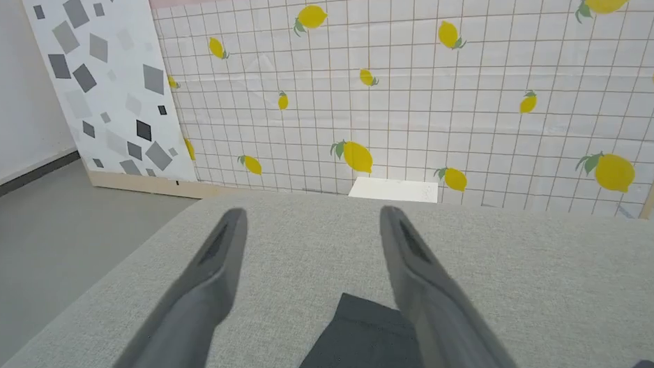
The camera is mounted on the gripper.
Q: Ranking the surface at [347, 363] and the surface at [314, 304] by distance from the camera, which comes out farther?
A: surface at [314, 304]
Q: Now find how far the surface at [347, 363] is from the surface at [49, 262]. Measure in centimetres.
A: 113.7
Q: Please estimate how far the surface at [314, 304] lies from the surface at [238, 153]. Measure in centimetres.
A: 88.4
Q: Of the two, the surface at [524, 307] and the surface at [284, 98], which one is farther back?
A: surface at [284, 98]
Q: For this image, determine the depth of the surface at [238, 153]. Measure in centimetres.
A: 110.2
